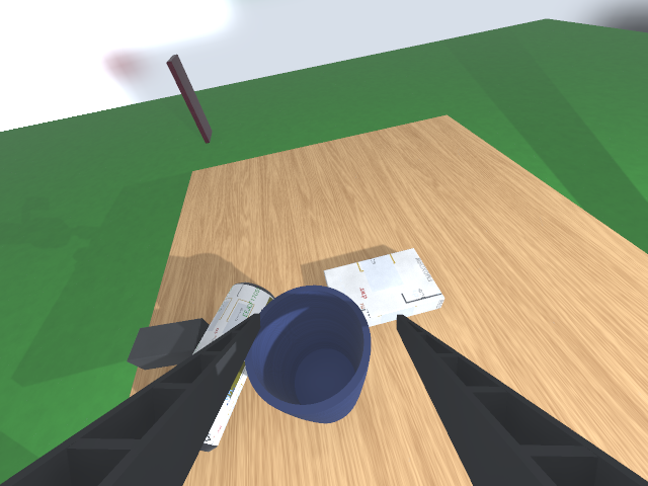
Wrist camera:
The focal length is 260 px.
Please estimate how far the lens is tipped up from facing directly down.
roughly 43 deg
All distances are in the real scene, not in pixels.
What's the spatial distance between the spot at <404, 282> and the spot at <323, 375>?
roughly 12 cm
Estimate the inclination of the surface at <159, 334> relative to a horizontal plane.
roughly 0 deg
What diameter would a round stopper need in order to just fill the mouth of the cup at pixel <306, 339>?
roughly 7 cm
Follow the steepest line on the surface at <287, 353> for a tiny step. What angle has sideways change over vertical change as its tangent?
roughly 5 deg
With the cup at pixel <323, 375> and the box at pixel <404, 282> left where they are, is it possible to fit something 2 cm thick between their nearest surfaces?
nope
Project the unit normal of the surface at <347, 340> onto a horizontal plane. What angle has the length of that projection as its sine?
roughly 85 deg
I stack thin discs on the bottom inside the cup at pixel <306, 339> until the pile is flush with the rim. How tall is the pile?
roughly 10 cm
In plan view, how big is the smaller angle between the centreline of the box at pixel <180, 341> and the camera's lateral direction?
roughly 6 deg
